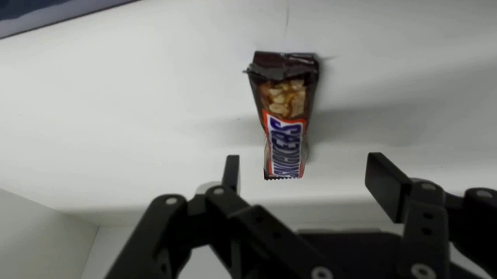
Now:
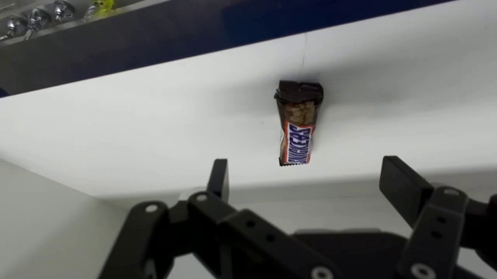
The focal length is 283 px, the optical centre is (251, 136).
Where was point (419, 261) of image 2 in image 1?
on the gripper
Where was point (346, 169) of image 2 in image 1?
[353, 188]
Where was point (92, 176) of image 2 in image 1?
[45, 184]
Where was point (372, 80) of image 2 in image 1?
[393, 54]
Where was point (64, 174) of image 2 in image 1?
[11, 180]
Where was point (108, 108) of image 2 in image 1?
[32, 92]
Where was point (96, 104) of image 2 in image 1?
[13, 84]
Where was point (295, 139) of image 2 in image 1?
[279, 141]
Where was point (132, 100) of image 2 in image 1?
[58, 79]
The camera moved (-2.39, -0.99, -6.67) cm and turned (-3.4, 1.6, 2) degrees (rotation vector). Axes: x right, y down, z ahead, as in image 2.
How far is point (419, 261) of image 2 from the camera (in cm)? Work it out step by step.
In image 1: it moves with the camera, so can't triangulate
Estimated depth ≈ 7.2 cm
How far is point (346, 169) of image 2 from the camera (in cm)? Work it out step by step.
In image 1: (353, 188)
Lens distortion: small
With the camera's turn undone = (353, 188) rotated by (3.4, -1.6, -2) degrees = (345, 167)
Parallax in y = 167 − 169 = -2 px, too small to triangulate
Estimated depth ≈ 33.1 cm
